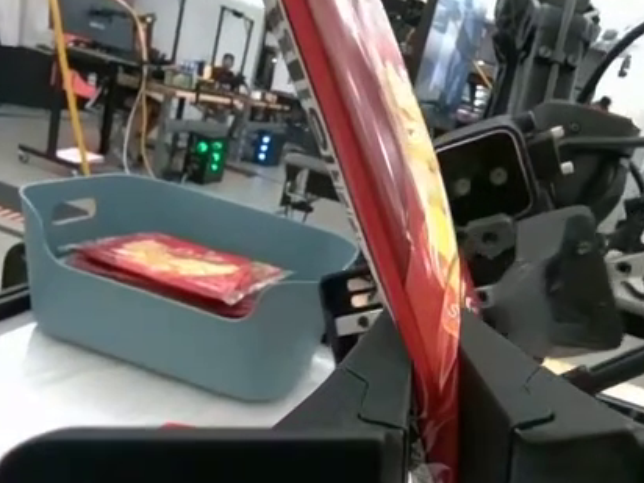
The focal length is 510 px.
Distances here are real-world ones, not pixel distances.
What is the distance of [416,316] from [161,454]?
0.168 feet

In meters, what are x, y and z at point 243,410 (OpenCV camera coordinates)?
(-0.062, 0.135, 0.412)

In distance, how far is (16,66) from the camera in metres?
5.563

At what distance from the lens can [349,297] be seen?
0.264 meters

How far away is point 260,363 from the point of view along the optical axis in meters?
0.403

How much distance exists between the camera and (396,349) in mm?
80

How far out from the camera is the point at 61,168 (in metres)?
4.390

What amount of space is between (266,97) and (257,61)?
1.339 ft

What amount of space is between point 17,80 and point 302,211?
5770 millimetres

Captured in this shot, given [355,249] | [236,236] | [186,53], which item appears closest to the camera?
[355,249]

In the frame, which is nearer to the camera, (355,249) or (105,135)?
(355,249)

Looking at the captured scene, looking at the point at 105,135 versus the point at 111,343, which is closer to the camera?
the point at 111,343

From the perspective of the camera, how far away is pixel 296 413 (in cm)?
6.3

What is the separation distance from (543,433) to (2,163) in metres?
4.825

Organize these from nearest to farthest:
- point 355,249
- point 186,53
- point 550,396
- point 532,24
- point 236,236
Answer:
1. point 550,396
2. point 532,24
3. point 355,249
4. point 236,236
5. point 186,53

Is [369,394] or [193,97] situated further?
[193,97]

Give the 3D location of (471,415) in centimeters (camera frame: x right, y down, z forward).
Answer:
(2.2, 2.6, 7.3)

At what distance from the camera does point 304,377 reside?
18.50 inches

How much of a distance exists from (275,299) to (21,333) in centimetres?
23.2

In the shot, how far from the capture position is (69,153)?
15.489ft

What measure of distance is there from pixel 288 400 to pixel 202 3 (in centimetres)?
564.5

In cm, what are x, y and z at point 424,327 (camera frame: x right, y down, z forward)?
(1.7, 1.4, 8.0)

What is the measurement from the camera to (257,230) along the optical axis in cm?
55.8
